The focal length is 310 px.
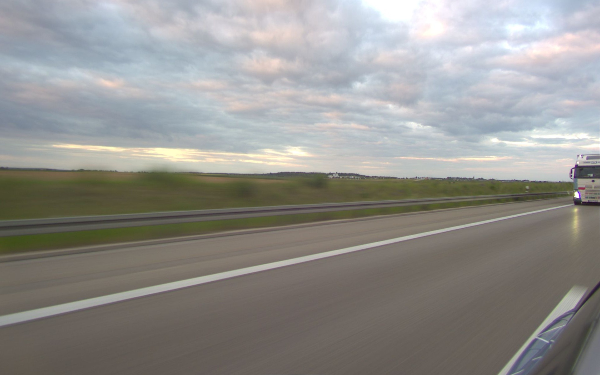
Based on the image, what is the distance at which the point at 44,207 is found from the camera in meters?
8.51

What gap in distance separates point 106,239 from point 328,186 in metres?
11.2

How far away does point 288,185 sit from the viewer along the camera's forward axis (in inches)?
592

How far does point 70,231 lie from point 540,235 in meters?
12.2

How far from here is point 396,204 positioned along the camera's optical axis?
47.4 ft

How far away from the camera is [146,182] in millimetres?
11082

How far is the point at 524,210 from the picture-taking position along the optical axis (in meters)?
17.6

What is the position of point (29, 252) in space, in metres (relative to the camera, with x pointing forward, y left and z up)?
(6.15, 5.28, -1.31)

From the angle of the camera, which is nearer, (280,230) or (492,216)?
(280,230)

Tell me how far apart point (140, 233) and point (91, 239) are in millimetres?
1052

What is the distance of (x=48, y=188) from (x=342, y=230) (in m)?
8.88

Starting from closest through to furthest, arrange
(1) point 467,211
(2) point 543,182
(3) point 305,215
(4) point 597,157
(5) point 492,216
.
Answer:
(3) point 305,215
(5) point 492,216
(1) point 467,211
(4) point 597,157
(2) point 543,182

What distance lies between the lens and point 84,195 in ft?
31.1

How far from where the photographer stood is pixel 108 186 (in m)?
10.2

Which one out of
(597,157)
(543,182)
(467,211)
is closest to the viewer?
(467,211)

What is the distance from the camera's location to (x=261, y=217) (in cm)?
1040

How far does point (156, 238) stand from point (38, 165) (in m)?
4.98

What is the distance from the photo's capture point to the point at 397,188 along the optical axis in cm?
2032

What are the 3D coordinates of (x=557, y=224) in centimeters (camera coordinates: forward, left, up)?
(1149, -969, -145)

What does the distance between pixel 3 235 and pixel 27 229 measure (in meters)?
0.36

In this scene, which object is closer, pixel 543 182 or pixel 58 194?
pixel 58 194

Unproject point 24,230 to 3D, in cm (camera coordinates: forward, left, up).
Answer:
(602, 527, -86)

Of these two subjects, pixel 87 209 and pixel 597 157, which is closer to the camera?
pixel 87 209
